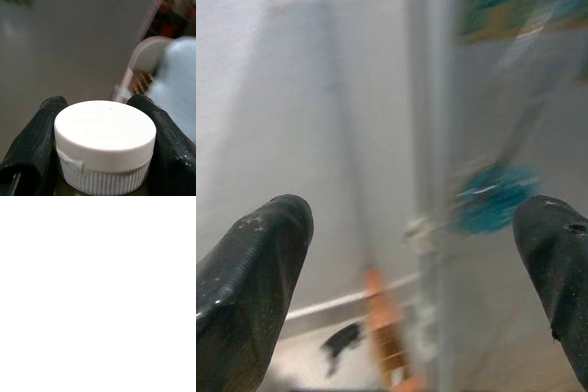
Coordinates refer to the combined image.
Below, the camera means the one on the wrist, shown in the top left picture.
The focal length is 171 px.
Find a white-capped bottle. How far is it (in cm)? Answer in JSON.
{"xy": [105, 139], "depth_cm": 5.6}
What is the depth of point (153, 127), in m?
0.062
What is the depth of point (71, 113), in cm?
7.1
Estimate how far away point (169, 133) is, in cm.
6.2
